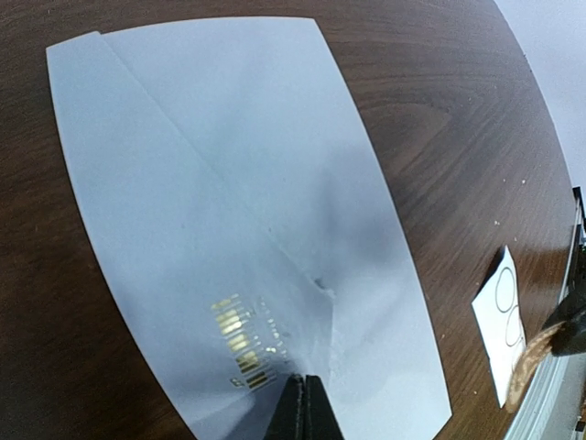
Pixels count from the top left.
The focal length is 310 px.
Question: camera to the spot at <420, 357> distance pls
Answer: 13.0cm

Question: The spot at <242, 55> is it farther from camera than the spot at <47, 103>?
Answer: Yes

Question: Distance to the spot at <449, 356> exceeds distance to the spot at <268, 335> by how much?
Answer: 5.3cm

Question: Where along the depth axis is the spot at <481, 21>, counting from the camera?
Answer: 28.9cm

